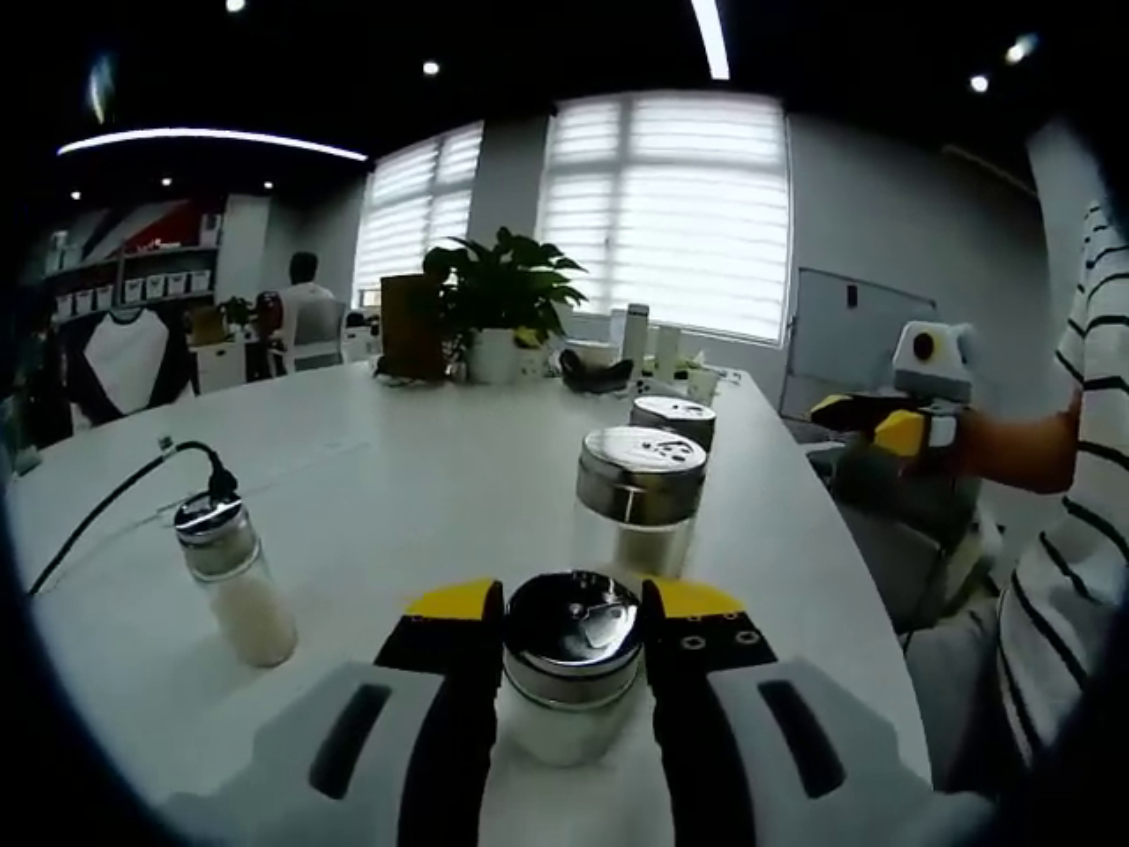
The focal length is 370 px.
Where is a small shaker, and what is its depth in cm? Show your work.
Location: (680, 415)
Opposite edges: (633, 402), (713, 430)
Span in pixels = √((713 − 633)² + (430 − 402)²) = 85 px
Physical span ≈ 5.1 cm
Distance from the camera = focal length × physical span / span in pixels = 370 × 5.1 / 85 = 22.2 cm
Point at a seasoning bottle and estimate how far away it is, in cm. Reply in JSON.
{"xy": [641, 475], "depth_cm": 12.9}
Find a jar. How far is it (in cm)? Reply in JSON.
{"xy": [570, 630], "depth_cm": 9.4}
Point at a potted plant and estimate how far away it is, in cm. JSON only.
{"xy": [507, 286], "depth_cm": 78.5}
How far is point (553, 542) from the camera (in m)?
0.277
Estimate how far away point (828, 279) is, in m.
1.503
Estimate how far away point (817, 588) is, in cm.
22.0
